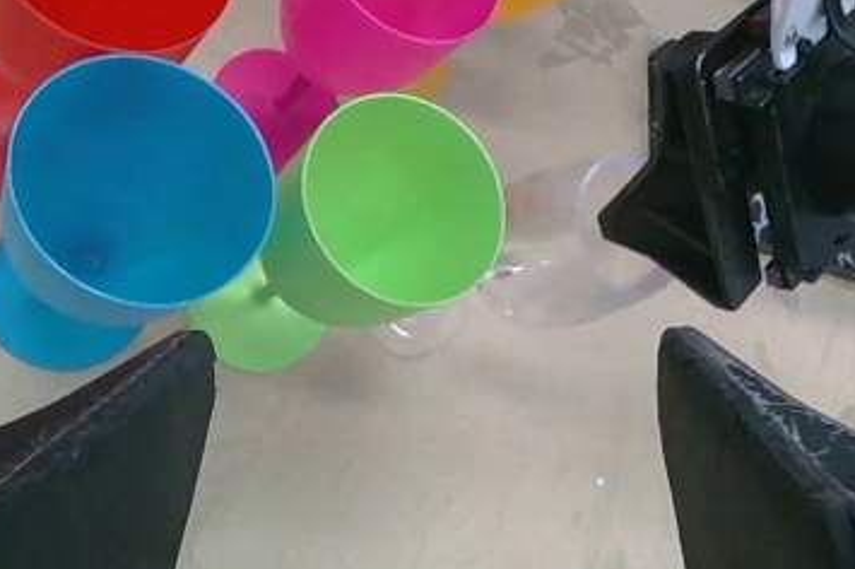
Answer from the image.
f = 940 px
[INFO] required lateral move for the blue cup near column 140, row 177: left
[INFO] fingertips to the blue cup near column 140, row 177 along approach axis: 16.4 cm
